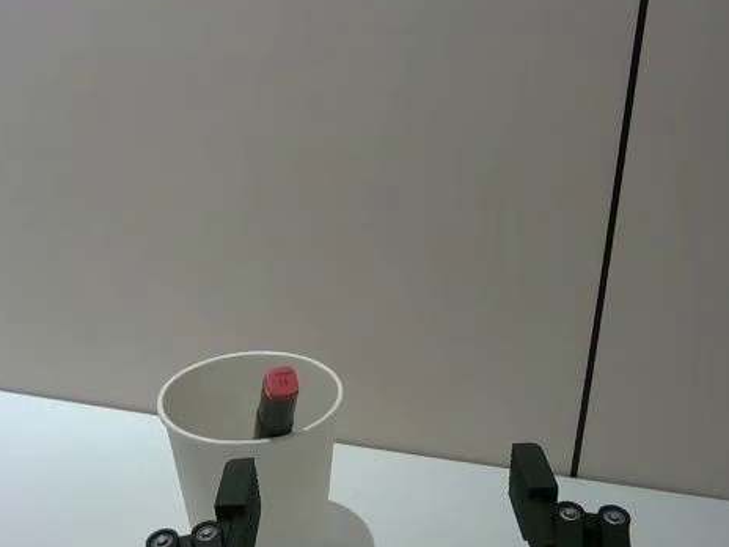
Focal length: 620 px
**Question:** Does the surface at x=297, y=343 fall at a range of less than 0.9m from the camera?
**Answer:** Yes

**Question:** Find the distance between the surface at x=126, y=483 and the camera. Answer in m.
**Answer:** 0.413m

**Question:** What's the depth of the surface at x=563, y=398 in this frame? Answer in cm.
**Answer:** 40.1cm

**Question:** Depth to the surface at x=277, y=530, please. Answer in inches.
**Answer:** 11.2in

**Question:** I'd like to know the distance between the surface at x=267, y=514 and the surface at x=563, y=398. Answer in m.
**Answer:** 0.215m

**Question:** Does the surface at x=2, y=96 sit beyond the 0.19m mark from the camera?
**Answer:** Yes

